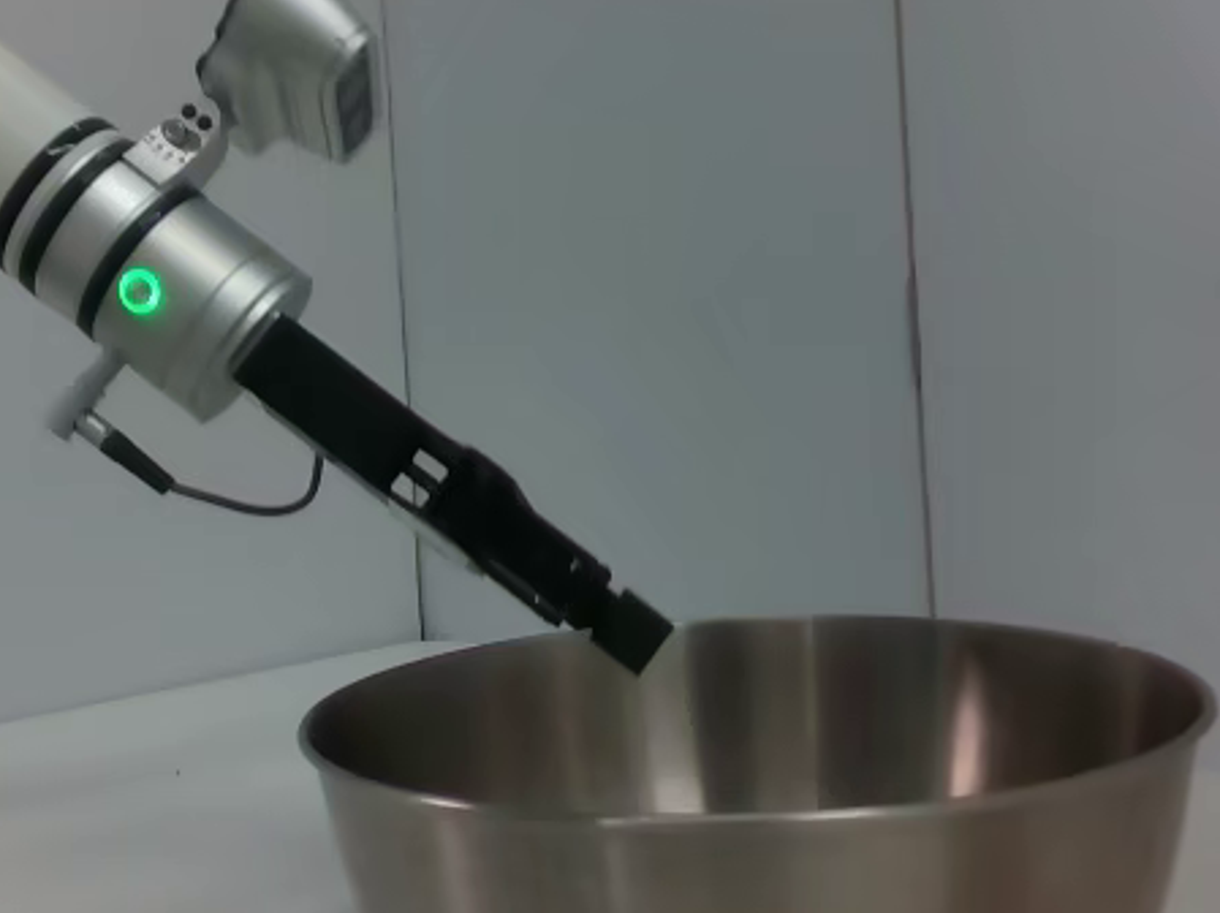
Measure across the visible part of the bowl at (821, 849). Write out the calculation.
Actual size: about 17.1 cm
Opposite edges: (341, 849), (1177, 849)
Apparent size = 1177 - 341 = 836 px
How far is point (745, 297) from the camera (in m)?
0.802
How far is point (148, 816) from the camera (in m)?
0.682
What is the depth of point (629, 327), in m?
0.870
